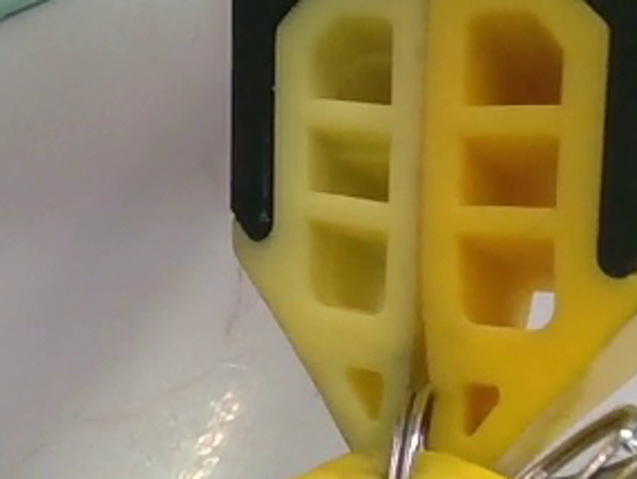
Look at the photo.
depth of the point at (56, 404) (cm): 26.3
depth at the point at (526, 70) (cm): 9.7
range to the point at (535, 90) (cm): 9.9
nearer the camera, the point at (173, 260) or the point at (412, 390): point at (412, 390)
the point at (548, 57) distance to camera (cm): 9.3
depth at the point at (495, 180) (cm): 9.8
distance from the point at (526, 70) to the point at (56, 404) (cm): 20.4
